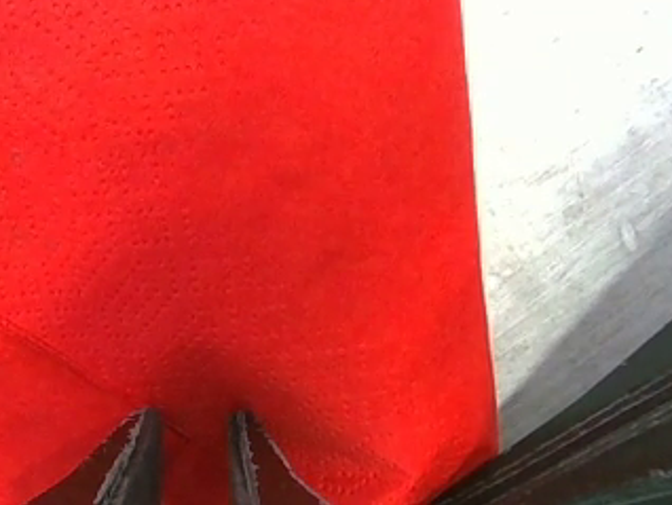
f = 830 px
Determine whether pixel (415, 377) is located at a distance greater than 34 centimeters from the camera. no
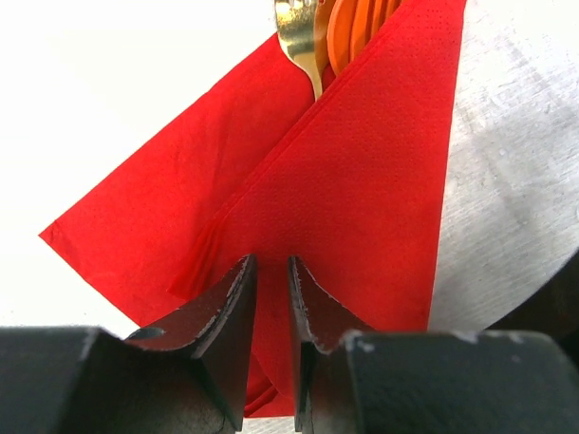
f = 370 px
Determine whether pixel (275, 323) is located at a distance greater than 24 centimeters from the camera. no
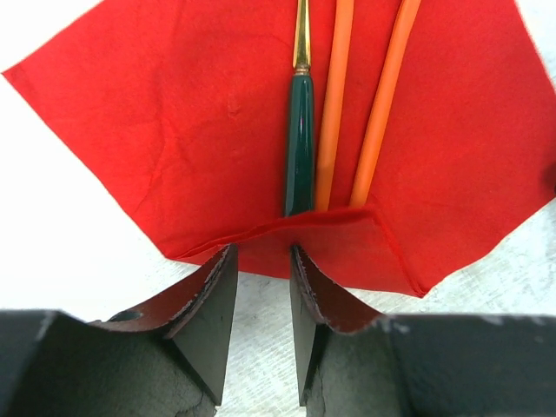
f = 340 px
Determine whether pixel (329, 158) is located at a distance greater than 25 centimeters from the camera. no
